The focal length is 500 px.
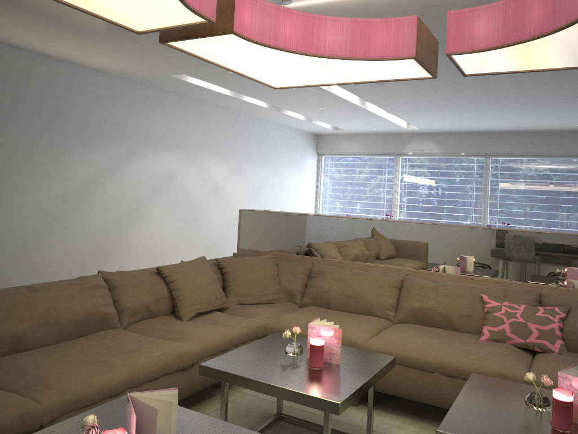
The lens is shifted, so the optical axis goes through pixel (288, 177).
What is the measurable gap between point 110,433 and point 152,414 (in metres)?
0.11

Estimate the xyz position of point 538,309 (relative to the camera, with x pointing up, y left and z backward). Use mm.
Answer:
(-724, -1369, -2735)

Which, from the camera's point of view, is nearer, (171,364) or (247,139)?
(171,364)

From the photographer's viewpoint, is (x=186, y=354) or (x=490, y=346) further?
(x=490, y=346)

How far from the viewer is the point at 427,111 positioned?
24.4 feet

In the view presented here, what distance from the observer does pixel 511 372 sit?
2.36m

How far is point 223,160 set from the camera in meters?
8.18

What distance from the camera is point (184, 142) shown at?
7.34m

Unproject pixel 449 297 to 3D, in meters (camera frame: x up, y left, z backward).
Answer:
(-0.72, -0.97, -3.00)

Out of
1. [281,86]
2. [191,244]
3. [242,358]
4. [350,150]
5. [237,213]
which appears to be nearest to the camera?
[242,358]

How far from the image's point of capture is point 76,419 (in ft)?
5.18

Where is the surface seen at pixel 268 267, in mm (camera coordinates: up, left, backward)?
(-636, 142, -3536)

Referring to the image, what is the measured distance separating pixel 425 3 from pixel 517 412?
8.45 ft

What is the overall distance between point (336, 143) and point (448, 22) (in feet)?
27.5

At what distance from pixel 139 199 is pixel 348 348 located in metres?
4.76

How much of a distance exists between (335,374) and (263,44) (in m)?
1.58

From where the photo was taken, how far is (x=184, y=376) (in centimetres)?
242

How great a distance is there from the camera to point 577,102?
629cm

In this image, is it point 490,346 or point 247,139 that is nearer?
point 490,346

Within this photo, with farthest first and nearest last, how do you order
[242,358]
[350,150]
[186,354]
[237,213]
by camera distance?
1. [350,150]
2. [237,213]
3. [186,354]
4. [242,358]

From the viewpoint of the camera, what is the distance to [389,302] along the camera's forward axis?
318 cm

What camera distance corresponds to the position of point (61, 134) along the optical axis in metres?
5.58

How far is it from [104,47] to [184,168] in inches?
106
